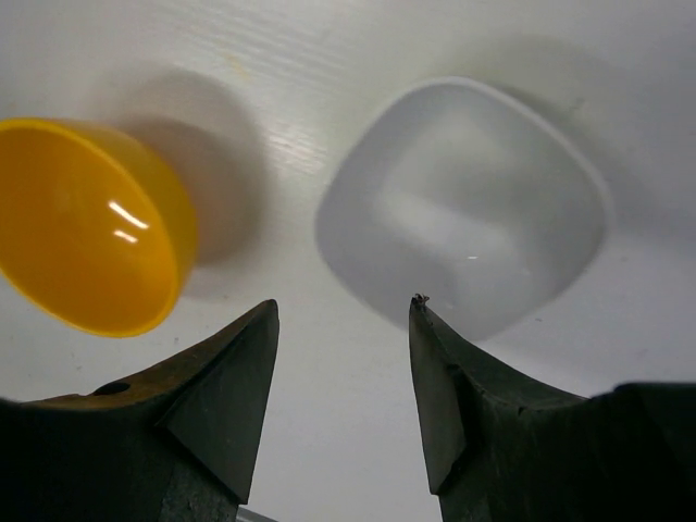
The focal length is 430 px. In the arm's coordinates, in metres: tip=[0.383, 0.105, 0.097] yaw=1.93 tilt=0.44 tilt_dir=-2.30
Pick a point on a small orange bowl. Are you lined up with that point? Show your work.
Small orange bowl: pixel (100, 239)
Spot straight below the gripper: (383, 221)
Gap right in the picture ≈ -0.156 m
Gap up in the picture ≈ -0.015 m
Picture right, in the arm's axes = (cos(yaw), sin(yaw)) = (cos(1.93), sin(1.93)) = (-0.352, 0.936)
Picture up, in the arm's axes = (-sin(yaw), cos(yaw)) = (-0.936, -0.352)
Move = gap right · picture right + gap up · picture up = -0.156 · (-0.352, 0.936) + (-0.015) · (-0.936, -0.352) = (0.069, -0.141) m
New position = tip + move = (0.383, 0.105) + (0.069, -0.141) = (0.452, -0.036) m
Distance to move = √(0.069² + (-0.141)²) = 0.157 m
Lined up (within 0.02 m)? 0.157 ≥ 0.02, so no
